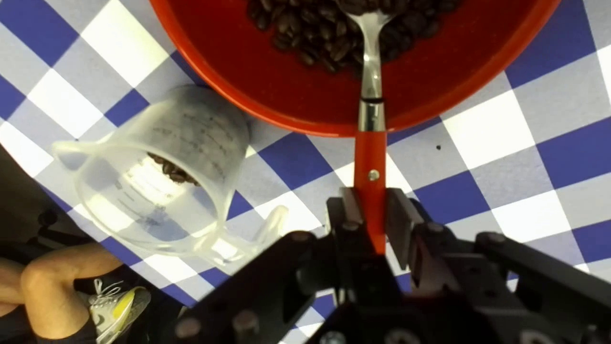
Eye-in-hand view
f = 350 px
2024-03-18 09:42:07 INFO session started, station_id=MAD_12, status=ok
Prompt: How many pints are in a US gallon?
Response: There are eight pints in a US gallon.

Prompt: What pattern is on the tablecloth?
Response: It has a blue and white checked pattern.

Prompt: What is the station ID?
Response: The station ID is MAD_12.

Prompt: Which has the larger distance to the camera, the cup at (210, 126) or the spoon at (372, 116)? Use a full sentence.
Response: Of the cup at (210, 126) and the spoon at (372, 116), the more distant from the viewpoint is the cup.

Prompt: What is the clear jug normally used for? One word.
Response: Measuring

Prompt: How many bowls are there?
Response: There is one bowl.

